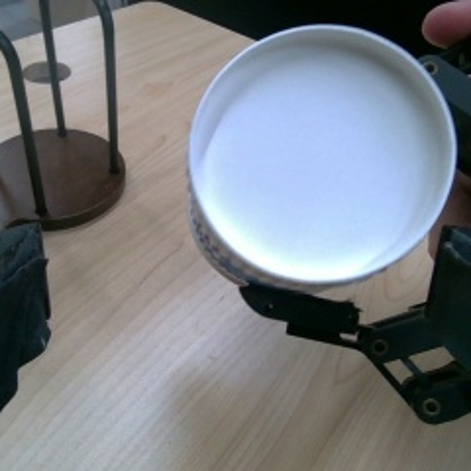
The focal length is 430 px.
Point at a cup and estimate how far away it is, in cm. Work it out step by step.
Position in the image: (322, 146)
Edges: (189, 158), (454, 158)
Size in pixels = 454 - 189 = 265 px
Actual size ≈ 5.9 cm
Depth = focal length * actual size / size in pixels = 430 * 5.9 / 265 = 9.6 cm
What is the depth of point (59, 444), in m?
0.20
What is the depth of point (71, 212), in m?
0.29
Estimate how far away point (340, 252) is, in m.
0.10
